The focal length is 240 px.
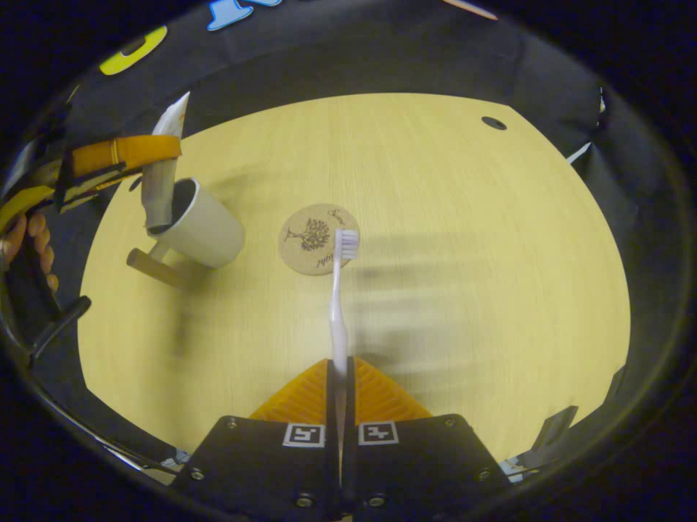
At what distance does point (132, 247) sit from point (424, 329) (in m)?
0.47

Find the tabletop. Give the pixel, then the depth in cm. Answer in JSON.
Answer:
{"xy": [456, 254], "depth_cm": 22.9}

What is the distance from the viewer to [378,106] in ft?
1.26

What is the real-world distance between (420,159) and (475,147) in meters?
0.11

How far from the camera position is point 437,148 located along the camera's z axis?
12.00 inches

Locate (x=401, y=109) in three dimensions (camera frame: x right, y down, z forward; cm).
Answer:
(10.8, -33.4, 36.9)

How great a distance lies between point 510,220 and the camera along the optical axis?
236mm

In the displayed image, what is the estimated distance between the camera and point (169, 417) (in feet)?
0.58

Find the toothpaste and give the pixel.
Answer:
[159,188]

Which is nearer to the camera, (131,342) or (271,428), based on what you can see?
(271,428)

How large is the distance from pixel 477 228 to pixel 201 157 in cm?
50.3

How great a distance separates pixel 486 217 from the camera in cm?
24.3

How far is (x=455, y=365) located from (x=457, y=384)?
0.02 m

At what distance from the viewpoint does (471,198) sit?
257 mm

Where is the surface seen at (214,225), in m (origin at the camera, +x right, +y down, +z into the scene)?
(-0.131, -0.044, 0.208)

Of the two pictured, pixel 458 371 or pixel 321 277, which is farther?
pixel 321 277

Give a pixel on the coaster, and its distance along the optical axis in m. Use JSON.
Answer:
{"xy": [311, 236], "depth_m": 0.258}

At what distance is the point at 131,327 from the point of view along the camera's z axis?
0.773 feet

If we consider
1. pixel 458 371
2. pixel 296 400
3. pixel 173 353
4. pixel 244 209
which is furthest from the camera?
pixel 244 209

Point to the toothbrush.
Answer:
[337,304]

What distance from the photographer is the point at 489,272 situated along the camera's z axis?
0.21m
